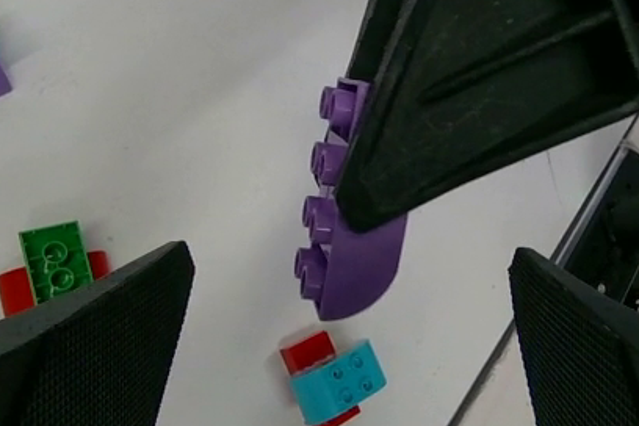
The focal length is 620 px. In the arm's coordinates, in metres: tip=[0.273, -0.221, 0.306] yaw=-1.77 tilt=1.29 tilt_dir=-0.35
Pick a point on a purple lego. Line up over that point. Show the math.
Purple lego: pixel (348, 270)
Where the gripper would land: (325, 268)
Gap right in the image ≈ 0.006 m
Gap up in the image ≈ 0.000 m
Image right, in the arm's axes = (cos(yaw), sin(yaw)) = (cos(-1.77), sin(-1.77)) = (-0.198, -0.980)
Image up, in the arm's axes = (-sin(yaw), cos(yaw)) = (0.980, -0.198)
Move = gap right * image right + gap up * image up = 0.006 * (-0.198, -0.980) + 0.000 * (0.980, -0.198) = (-0.001, -0.006) m
Target = tip + move = (0.273, -0.221) + (-0.001, -0.006) = (0.272, -0.227) m
Distance to move = sqrt((-0.001)^2 + (-0.006)^2) = 0.006 m
Already lined up (within 0.02 m)? 0.006 < 0.02, so yes
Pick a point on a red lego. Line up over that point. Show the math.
Red lego: pixel (314, 351)
Where the gripper would land: (325, 268)
Gap right in the image ≈ 0.107 m
Gap up in the image ≈ 0.009 m (as if seen from straight overhead; perspective puts the point's pixel below the landing spot)
Image right, in the arm's axes = (cos(yaw), sin(yaw)) = (cos(-1.77), sin(-1.77)) = (-0.198, -0.980)
Image up, in the arm's axes = (-sin(yaw), cos(yaw)) = (0.980, -0.198)
Move = gap right * image right + gap up * image up = 0.107 * (-0.198, -0.980) + 0.009 * (0.980, -0.198) = (-0.012, -0.107) m
Target = tip + move = (0.273, -0.221) + (-0.012, -0.107) = (0.261, -0.328) m
Distance to move = sqrt((-0.012)^2 + (-0.107)^2) = 0.108 m
Already lined up (within 0.02 m)? 0.108 >= 0.02, so no
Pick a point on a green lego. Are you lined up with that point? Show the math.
Green lego: pixel (58, 270)
Where the gripper would land: (325, 268)
Gap right in the image ≈ -0.063 m
Gap up in the image ≈ 0.040 m
Image right, in the arm's axes = (cos(yaw), sin(yaw)) = (cos(-1.77), sin(-1.77)) = (-0.198, -0.980)
Image up, in the arm's axes = (-sin(yaw), cos(yaw)) = (0.980, -0.198)
Move = gap right * image right + gap up * image up = -0.063 * (-0.198, -0.980) + 0.040 * (0.980, -0.198) = (0.052, 0.054) m
Target = tip + move = (0.273, -0.221) + (0.052, 0.054) = (0.325, -0.167) m
Distance to move = sqrt(0.052^2 + 0.054^2) = 0.075 m
Lined up (within 0.02 m)? 0.075 >= 0.02, so no
